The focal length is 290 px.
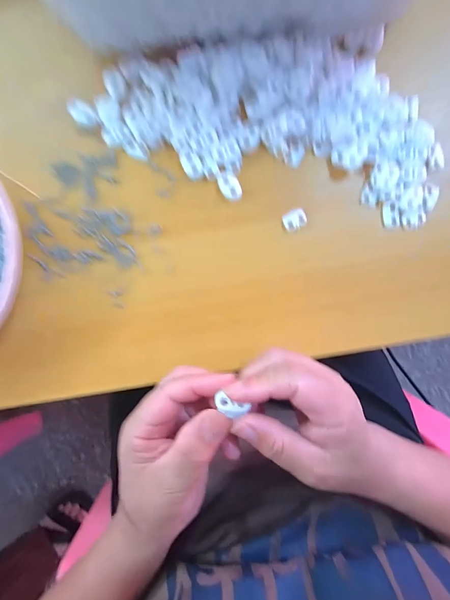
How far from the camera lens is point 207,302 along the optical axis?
24.1cm

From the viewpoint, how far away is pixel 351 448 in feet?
0.55

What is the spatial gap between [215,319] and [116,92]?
0.20 metres

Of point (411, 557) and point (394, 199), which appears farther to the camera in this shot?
point (394, 199)

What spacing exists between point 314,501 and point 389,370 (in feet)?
0.64

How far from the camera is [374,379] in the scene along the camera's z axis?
12.66 inches

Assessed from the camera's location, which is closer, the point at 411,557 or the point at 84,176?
the point at 411,557

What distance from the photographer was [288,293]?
242mm

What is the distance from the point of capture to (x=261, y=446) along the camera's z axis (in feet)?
0.55

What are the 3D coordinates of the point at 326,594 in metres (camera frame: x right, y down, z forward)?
(0.064, 0.186, 0.184)

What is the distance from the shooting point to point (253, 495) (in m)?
0.27

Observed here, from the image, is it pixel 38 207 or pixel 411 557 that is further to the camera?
pixel 38 207

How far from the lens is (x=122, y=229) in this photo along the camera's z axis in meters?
0.24

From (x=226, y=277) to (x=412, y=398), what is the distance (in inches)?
14.96

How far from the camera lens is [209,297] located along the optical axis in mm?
241

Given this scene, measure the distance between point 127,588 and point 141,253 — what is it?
249 mm

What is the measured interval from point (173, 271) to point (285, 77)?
0.568 feet

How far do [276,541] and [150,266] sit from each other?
227 millimetres

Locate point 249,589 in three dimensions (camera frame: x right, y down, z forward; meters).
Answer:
(0.016, 0.188, 0.189)

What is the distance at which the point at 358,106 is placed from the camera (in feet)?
0.75

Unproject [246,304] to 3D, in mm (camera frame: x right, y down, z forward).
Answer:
(18, 4, 242)
